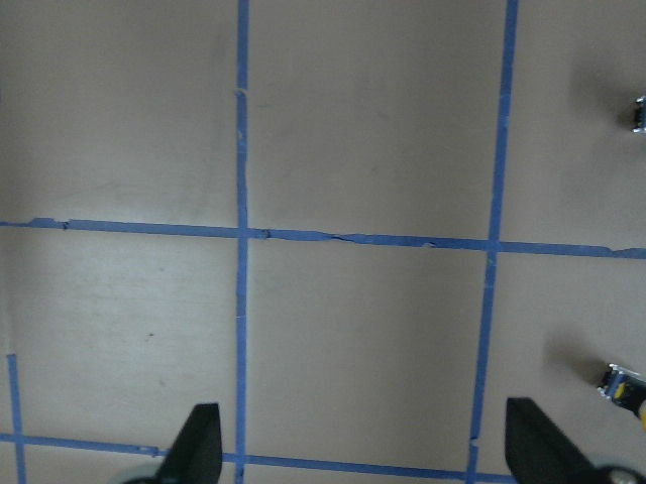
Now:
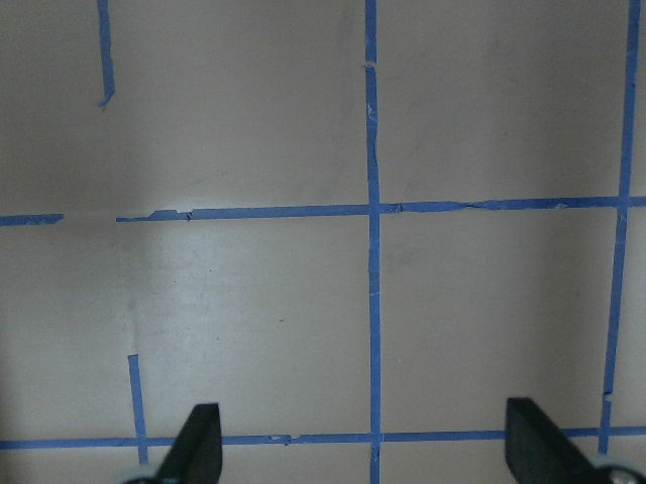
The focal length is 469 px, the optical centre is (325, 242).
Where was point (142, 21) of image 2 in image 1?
[29, 37]
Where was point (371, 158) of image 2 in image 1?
[242, 183]
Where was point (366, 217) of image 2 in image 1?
[236, 240]
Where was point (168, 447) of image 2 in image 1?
[41, 446]
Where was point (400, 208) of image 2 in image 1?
[268, 234]
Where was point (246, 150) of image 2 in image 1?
[121, 167]
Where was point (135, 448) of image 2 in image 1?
[13, 443]
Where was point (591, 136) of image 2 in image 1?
[462, 177]
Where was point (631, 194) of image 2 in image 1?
[501, 238]
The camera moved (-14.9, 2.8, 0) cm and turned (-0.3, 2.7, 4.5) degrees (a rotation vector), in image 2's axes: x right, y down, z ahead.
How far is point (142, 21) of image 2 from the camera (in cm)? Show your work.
In image 1: (29, 37)
Lens distortion: small
Without the rotation = (29, 37) rotated by (0.3, -2.7, -4.5) degrees = (-20, 53)
Disparity in x = -20 − 142 = -162 px
Pixels from centre = -20 − 325 = -345 px
Depth = (focal length × move right − pixels from centre × move ahead) ÷ disparity = (469 × (-14.9) − (-345) × 0) ÷ (-162) = (-6988.1 − 0) ÷ (-162) = -6988.1 ÷ (-162) = 43.1 cm
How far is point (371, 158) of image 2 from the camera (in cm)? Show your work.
In image 1: (242, 183)
Lens distortion: small
Without the rotation = (242, 183) rotated by (0.3, -2.7, -4.5) degrees = (214, 188)
Disparity in x = 214 − 371 = -157 px
Pixels from centre = 214 − 325 = -111 px
Depth = (focal length × move right − pixels from centre × move ahead) ÷ disparity = (469 × (-14.9) − (-111) × 0) ÷ (-157) = (-6988.1 − 0) ÷ (-157) = -6988.1 ÷ (-157) = 44.5 cm
